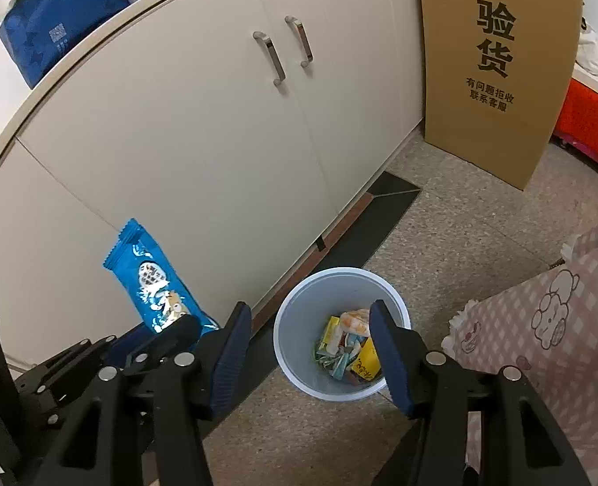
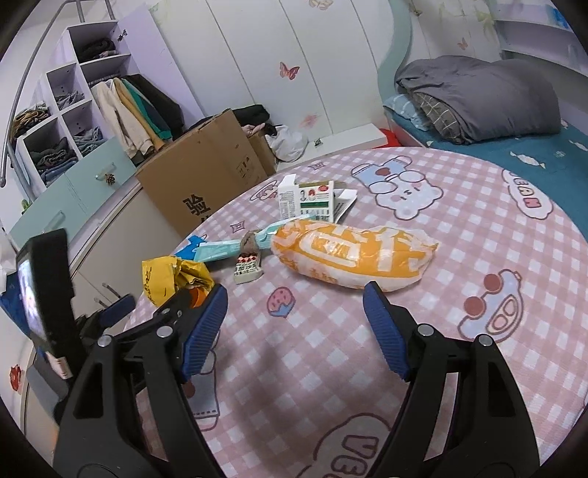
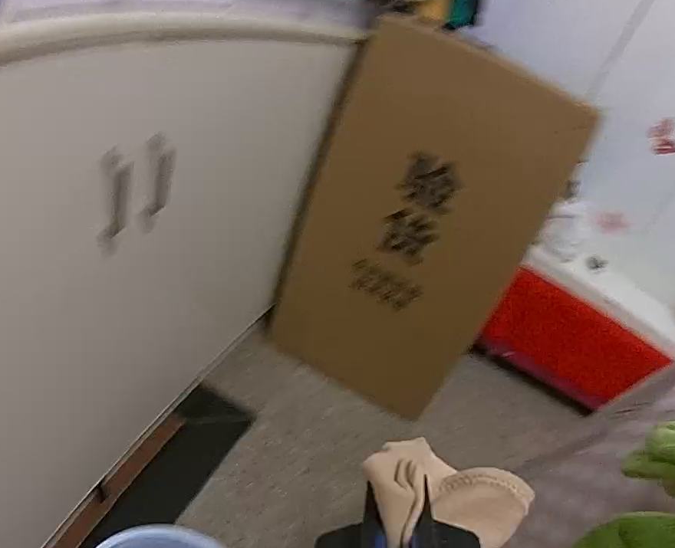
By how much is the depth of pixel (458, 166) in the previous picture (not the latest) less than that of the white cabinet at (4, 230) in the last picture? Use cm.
12.5 centimetres
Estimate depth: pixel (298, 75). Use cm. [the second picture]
approx. 113.2 centimetres
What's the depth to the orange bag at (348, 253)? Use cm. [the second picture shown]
approx. 14.9 centimetres
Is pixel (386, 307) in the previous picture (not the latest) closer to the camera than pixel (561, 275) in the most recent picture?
yes
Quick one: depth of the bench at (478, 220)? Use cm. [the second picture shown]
approx. 15.6 centimetres
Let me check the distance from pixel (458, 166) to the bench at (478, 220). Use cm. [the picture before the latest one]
approx. 9.8 centimetres
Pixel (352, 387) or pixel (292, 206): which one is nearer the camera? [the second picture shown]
pixel (352, 387)
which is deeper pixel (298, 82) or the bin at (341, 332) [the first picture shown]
the bin at (341, 332)
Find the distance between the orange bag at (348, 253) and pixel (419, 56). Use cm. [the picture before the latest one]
approx. 149.6 centimetres
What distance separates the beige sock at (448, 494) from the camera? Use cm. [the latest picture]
approx. 11.0 centimetres
